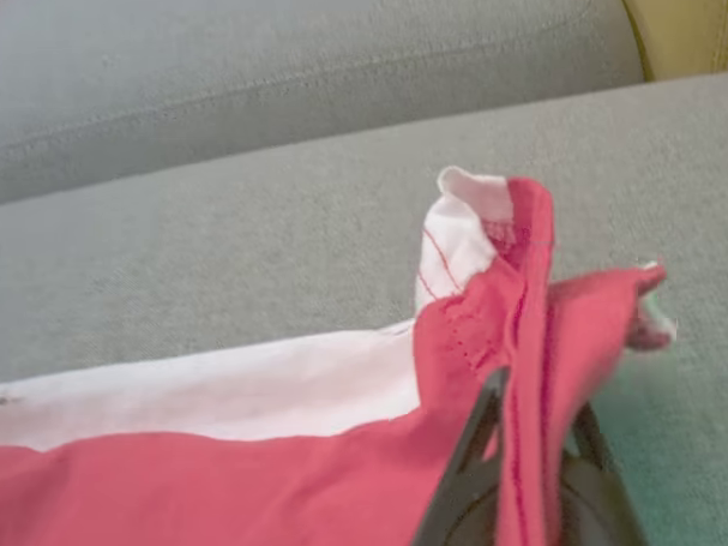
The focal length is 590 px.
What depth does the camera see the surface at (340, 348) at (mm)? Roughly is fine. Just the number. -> 190
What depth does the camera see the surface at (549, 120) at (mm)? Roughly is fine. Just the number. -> 276
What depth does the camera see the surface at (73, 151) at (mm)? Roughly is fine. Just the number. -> 425
